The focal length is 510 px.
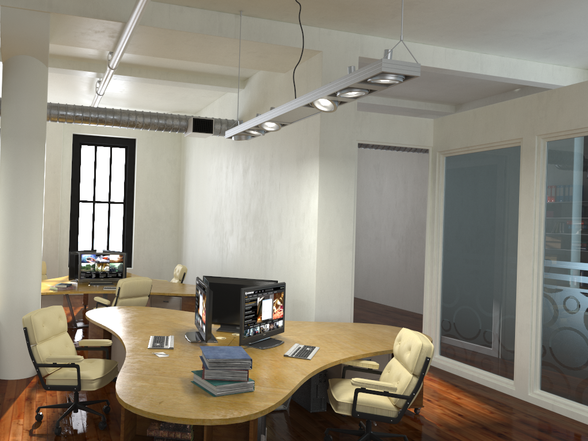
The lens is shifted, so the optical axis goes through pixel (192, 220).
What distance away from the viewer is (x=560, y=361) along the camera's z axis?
211 inches

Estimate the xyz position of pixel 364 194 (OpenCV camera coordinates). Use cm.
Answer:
(452, -67, 1337)

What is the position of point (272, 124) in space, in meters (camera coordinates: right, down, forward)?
(0.82, -0.98, 5.21)

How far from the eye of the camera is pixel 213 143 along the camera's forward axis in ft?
35.2

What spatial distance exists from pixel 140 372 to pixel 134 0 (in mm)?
4271

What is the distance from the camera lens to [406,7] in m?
5.92

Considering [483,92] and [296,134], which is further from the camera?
[483,92]

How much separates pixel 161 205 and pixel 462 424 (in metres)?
9.18

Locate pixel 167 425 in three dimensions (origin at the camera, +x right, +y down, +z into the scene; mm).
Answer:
(-158, 1301, 3226)

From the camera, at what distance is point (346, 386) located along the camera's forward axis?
4293 millimetres

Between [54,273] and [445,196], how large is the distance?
8.63m

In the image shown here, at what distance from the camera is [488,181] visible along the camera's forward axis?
6304 millimetres

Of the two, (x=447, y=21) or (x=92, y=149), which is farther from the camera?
(x=92, y=149)

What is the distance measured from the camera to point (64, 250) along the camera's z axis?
1241cm

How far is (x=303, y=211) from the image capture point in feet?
22.8

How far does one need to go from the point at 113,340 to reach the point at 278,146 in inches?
152

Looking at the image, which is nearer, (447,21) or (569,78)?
(447,21)

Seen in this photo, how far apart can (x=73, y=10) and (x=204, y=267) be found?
21.3 feet

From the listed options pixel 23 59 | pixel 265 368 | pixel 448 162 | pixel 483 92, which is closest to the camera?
pixel 265 368

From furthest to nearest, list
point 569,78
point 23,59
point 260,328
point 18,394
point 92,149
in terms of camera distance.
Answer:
point 92,149 → point 569,78 → point 23,59 → point 18,394 → point 260,328

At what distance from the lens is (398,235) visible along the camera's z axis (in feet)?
39.5

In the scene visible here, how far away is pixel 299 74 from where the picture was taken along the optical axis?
719 cm

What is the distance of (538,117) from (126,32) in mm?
4699
